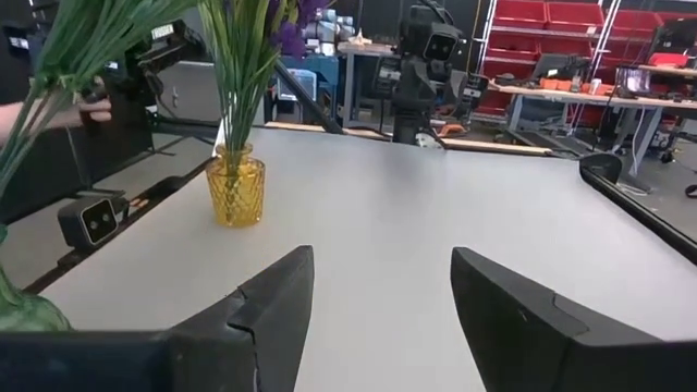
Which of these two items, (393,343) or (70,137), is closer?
(393,343)

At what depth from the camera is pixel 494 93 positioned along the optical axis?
11.608 ft

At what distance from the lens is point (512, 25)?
3786 mm

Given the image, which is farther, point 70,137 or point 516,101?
point 516,101

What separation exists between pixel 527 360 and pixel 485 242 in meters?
0.42

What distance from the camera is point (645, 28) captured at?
3462 mm

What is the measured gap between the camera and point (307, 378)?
0.881 feet

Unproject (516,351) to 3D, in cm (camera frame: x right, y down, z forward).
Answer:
(3.4, 3.1, 7.1)

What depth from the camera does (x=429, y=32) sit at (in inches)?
21.56

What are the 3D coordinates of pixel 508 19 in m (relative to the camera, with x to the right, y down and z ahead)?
(1.705, -1.935, 3.775)

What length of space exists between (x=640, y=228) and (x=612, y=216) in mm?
41

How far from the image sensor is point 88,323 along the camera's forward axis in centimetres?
29.9

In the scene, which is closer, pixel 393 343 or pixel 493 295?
pixel 493 295

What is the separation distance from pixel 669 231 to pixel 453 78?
1.242ft

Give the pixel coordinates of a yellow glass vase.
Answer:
[236,186]

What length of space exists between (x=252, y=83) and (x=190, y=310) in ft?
0.77

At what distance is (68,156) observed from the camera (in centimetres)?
231.1

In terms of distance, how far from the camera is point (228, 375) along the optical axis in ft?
0.16
